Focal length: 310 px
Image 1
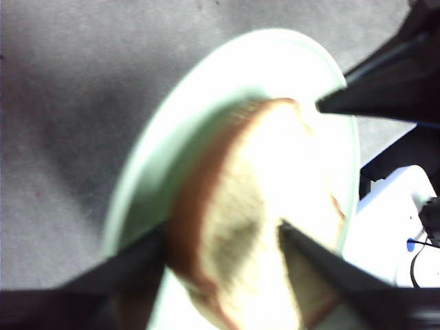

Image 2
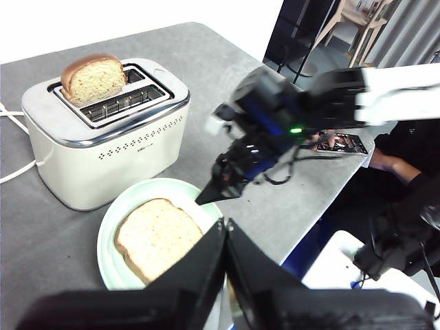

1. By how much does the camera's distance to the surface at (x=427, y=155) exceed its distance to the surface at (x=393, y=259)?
0.360 meters
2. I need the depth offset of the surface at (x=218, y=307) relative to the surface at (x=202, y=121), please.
-0.686 meters
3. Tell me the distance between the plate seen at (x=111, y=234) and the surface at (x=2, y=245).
0.162 meters
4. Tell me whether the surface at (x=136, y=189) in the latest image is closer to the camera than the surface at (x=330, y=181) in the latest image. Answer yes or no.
yes
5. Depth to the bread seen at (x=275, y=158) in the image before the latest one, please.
0.130 meters
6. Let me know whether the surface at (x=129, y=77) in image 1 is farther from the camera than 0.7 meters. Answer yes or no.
no
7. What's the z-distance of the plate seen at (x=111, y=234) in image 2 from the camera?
0.510 meters
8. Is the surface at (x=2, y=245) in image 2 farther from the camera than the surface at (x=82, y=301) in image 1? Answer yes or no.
yes
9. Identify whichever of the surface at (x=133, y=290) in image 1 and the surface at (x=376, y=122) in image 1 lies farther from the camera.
the surface at (x=376, y=122) in image 1
